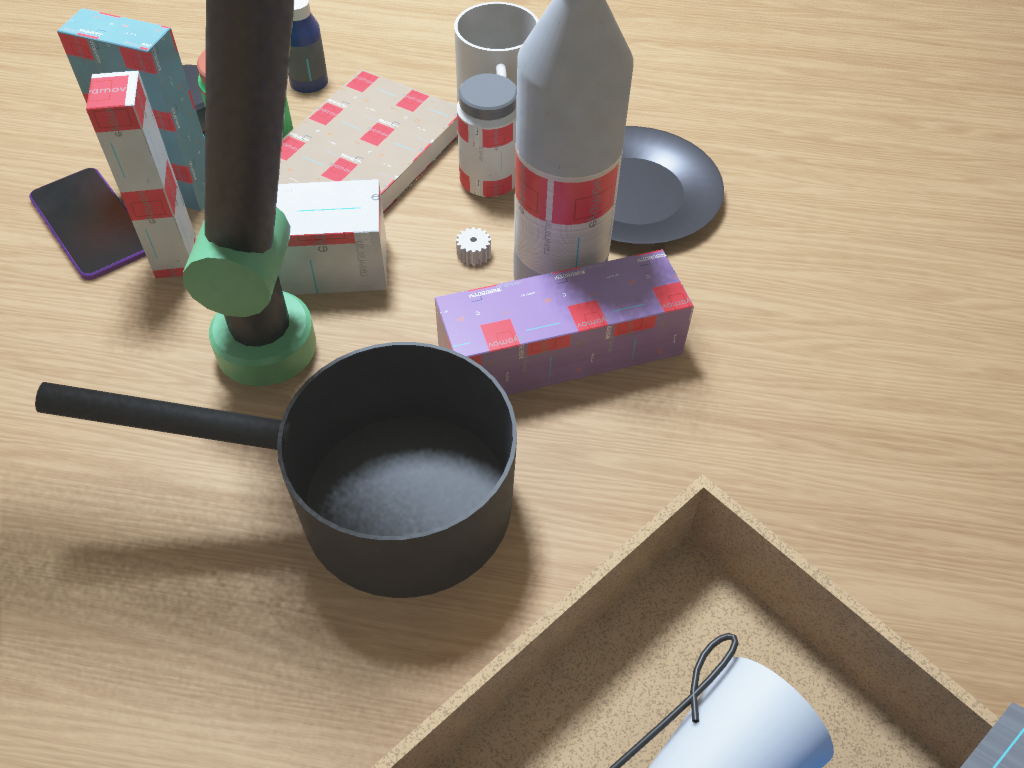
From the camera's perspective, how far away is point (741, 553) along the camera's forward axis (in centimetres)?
69.1

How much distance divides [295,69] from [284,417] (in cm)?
52.1

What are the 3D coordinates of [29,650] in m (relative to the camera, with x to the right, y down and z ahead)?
(-0.343, 0.189, 0.679)

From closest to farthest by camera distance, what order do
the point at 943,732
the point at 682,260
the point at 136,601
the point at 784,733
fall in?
the point at 784,733 → the point at 943,732 → the point at 136,601 → the point at 682,260

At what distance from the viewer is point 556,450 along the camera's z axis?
0.786m

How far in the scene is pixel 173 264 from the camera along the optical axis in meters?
0.886

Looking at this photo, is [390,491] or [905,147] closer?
[390,491]

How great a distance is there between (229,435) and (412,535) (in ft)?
0.511

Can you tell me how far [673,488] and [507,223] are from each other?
0.332m

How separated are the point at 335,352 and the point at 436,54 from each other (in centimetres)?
45.5

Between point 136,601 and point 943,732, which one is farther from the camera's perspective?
point 136,601

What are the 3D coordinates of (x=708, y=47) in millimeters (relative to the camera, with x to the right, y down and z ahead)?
(233, -399, 1133)

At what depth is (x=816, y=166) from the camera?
100.6 centimetres

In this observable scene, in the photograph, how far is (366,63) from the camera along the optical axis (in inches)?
43.54

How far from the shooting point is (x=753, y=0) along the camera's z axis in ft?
3.922

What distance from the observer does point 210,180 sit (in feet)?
2.194

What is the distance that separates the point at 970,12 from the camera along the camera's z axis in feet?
3.888
